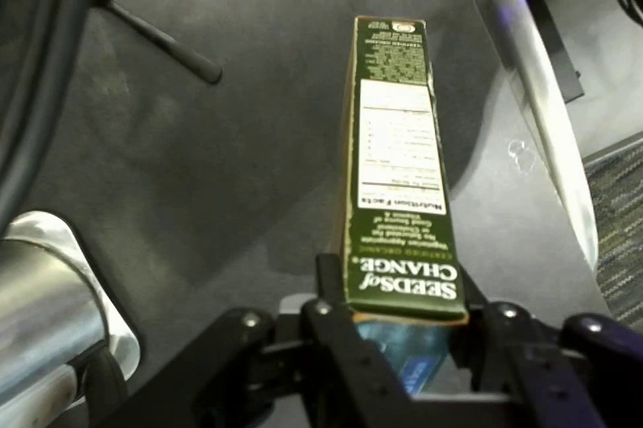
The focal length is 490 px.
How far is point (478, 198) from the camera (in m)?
0.37
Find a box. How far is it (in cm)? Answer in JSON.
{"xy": [403, 290], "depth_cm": 14.0}
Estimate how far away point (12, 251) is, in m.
0.39
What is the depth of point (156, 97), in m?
0.38
